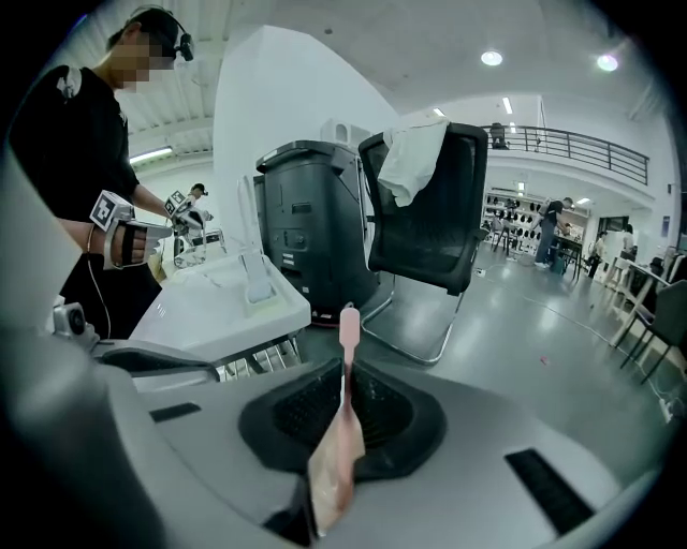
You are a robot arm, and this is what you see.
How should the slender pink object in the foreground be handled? It should be held with a gentle, steady grip so that it neither bends nor slips.
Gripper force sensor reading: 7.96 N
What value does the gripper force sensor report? 7.96 N
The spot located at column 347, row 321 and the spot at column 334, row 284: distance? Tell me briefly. Best guess: 77.4 centimeters.
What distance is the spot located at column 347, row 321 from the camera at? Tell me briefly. That's 10.6 centimeters.
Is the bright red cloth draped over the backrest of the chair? The cloth draped over the backrest of the chair is white, not bright red.
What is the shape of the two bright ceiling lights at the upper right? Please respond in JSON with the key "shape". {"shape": "round"}
